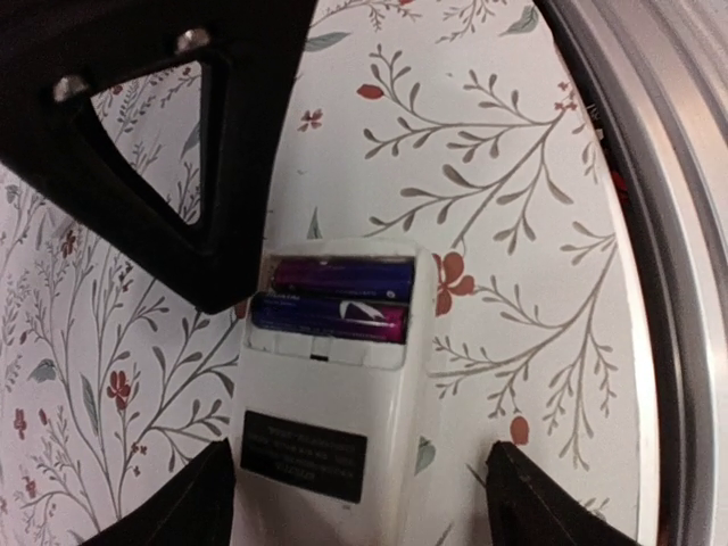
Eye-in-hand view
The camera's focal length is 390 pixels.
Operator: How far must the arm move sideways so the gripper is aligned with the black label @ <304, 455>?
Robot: To be in line with the black label @ <304, 455>, the fingertips should slide 0.6 inches left.
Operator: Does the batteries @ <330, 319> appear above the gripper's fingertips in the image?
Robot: Yes.
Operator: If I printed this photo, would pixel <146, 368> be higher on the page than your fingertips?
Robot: Yes.
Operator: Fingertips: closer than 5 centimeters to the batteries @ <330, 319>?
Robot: yes
